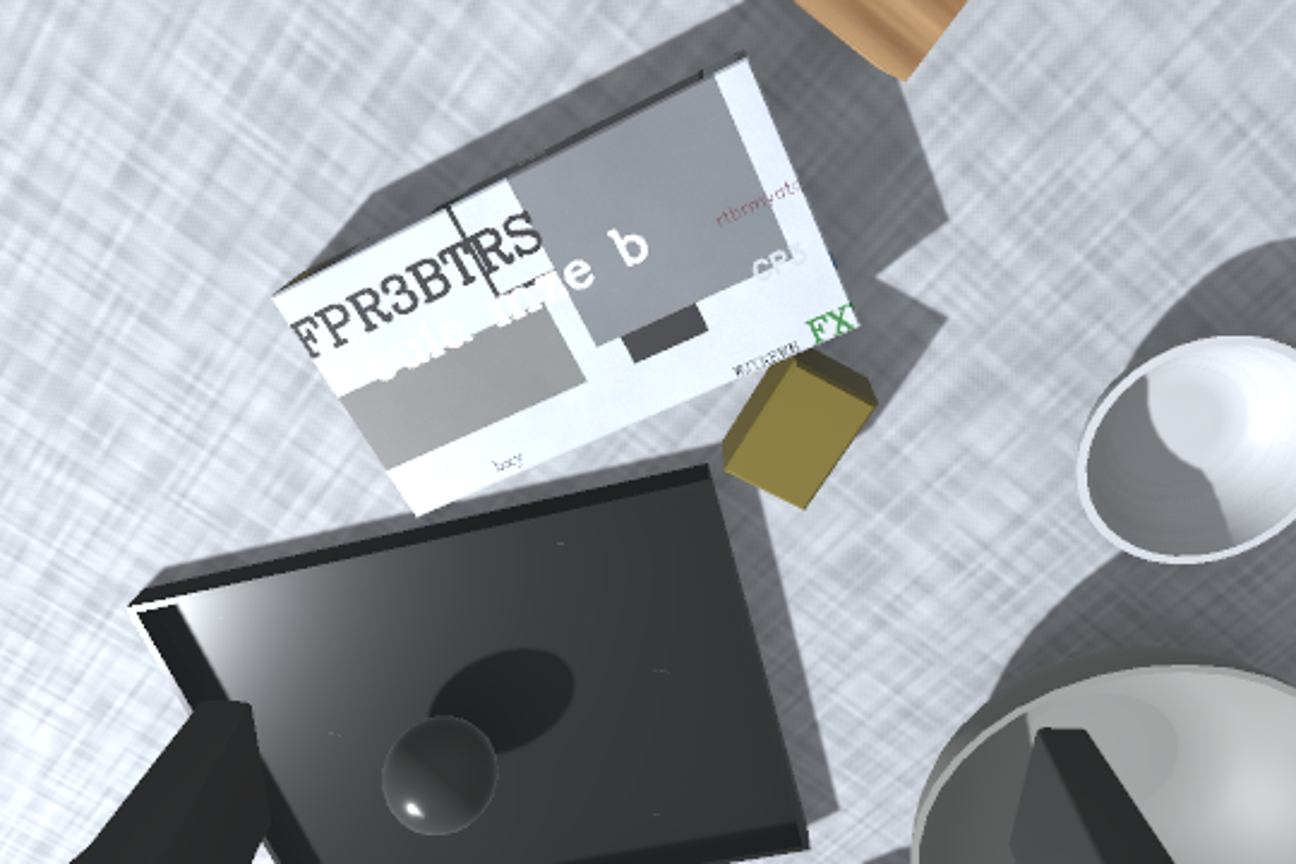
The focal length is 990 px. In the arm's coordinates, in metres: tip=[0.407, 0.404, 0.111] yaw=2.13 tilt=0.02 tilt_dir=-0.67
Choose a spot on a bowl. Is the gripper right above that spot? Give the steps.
Bowl: at (1208, 447)
Where the gripper would land: (672, 329)
Gap right in the image ≈ 0.181 m
Gap up in the image ≈ -0.044 m
Image right, in the arm's axes = (cos(yaw), sin(yaw)) = (cos(2.13), sin(2.13)) = (-0.531, 0.848)
Image up, in the arm's axes = (-sin(yaw), cos(yaw)) = (-0.848, -0.531)
Move = gap right × image right + gap up × image up = 0.181 × (-0.531, 0.848) + (-0.044) × (-0.848, -0.531) = (-0.059, 0.177) m
Goal = tip + move = (0.407, 0.404) + (-0.059, 0.177) = (0.348, 0.581) m
Distance to move = √((-0.059)² + 0.177²) = 0.187 m
Lined up (within 0.02 m)? 0.187 ≥ 0.02, so no
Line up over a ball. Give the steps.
Ball: at (440, 776)
Where the gripper would land: (672, 329)
Gap right in the image ≈ -0.078 m
Gap up in the image ≈ -0.170 m
Image right, in the arm's axes = (cos(yaw), sin(yaw)) = (cos(2.13), sin(2.13)) = (-0.531, 0.848)
Image up, in the arm's axes = (-sin(yaw), cos(yaw)) = (-0.848, -0.531)
Move = gap right × image right + gap up × image up = -0.078 × (-0.531, 0.848) + (-0.170) × (-0.848, -0.531) = (0.186, 0.024) m
Goal = tip + move = (0.407, 0.404) + (0.186, 0.024) = (0.593, 0.428) m
Distance to move = √(0.186² + 0.024²) = 0.188 m
Already lined up (within 0.02 m)? 0.188 ≥ 0.02, so no
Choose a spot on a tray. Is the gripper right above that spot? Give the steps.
Tray: at (519, 651)
Where the gripper would land: (672, 329)
Gap right in the image ≈ -0.054 m
Gap up in the image ≈ -0.141 m
Image right, in the arm's axes = (cos(yaw), sin(yaw)) = (cos(2.13), sin(2.13)) = (-0.531, 0.848)
Image up, in the arm's axes = (-sin(yaw), cos(yaw)) = (-0.848, -0.531)
Move = gap right × image right + gap up × image up = -0.054 × (-0.531, 0.848) + (-0.141) × (-0.848, -0.531) = (0.148, 0.029) m
Goal = tip + move = (0.407, 0.404) + (0.148, 0.029) = (0.555, 0.433) m
Distance to move = √(0.148² + 0.029²) = 0.151 m
Lined up (within 0.02 m)? 0.151 ≥ 0.02, so no
